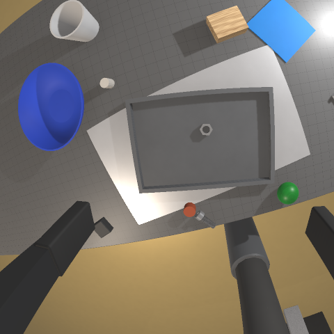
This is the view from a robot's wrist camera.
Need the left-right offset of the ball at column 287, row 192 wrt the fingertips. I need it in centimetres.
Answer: 15.5 right
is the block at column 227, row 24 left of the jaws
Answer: no
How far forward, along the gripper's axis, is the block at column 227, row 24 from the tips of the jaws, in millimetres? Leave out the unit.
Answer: 284
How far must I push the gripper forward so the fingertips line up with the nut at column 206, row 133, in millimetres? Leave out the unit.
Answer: 296
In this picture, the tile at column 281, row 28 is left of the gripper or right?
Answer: right
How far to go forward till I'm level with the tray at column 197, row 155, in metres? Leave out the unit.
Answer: 0.304
